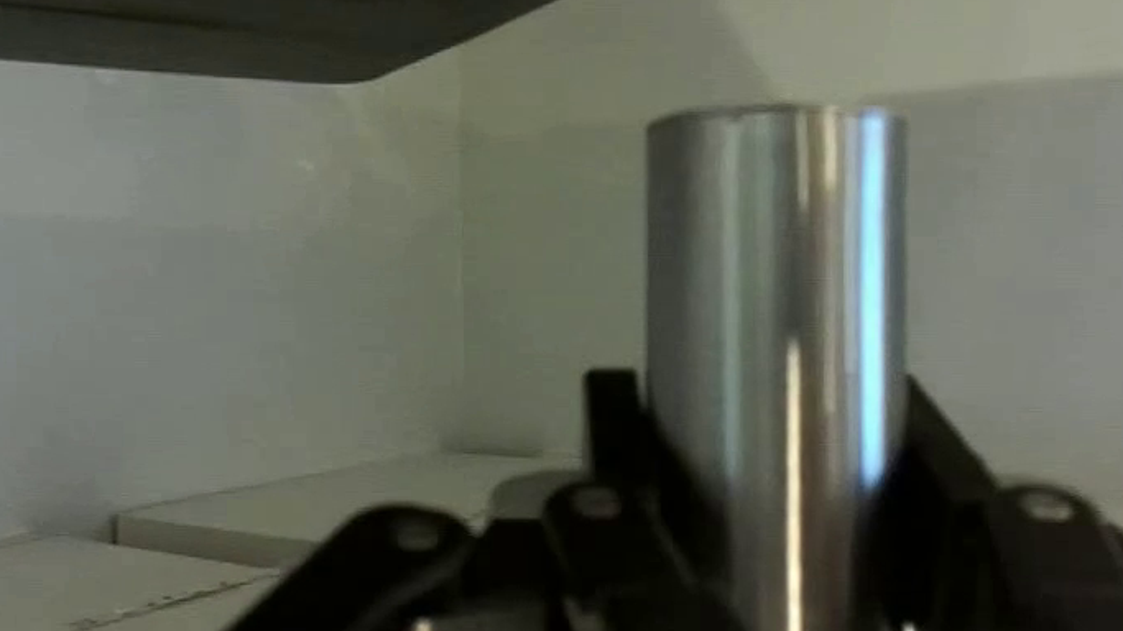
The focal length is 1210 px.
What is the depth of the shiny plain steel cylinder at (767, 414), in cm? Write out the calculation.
Physical size ≈ 2.8 cm
Edge pixels: (654, 418), (904, 411)
Size in the image = √((904 - 654)² + (418 - 411)²) = 250 px
Depth = focal length · physical size / size in the image = 1210 · 2.8 / 250 = 13.6 cm
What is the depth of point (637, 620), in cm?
9.8
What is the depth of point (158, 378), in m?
0.641
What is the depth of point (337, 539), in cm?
11.7
